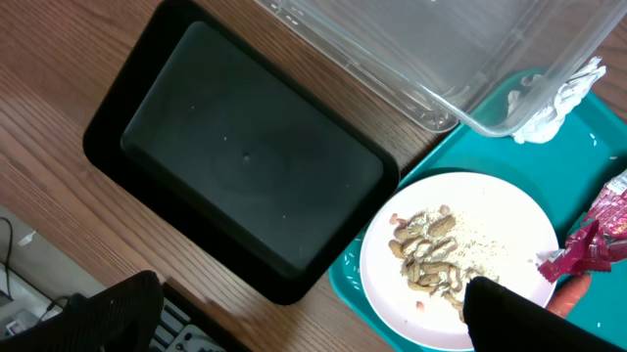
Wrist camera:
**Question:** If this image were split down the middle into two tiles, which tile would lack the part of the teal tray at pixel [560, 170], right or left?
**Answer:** Left.

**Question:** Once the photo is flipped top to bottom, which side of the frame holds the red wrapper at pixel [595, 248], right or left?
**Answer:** Right.

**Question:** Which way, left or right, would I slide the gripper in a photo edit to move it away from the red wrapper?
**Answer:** Left.

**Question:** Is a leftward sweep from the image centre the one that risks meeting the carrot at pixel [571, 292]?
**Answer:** No.

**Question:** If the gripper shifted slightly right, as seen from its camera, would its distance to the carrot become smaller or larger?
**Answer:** Smaller.

